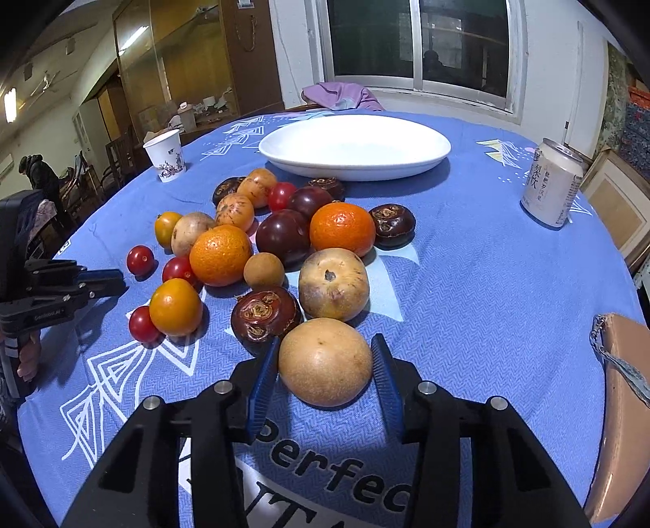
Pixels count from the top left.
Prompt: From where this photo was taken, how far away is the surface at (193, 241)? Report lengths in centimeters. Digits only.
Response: 17.5

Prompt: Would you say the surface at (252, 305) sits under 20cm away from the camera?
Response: yes

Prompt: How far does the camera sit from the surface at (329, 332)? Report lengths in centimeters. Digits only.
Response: 10.7

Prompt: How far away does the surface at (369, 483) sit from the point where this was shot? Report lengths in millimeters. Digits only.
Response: 85

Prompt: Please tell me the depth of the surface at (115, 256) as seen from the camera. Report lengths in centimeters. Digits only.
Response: 22.9

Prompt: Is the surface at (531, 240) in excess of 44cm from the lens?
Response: no

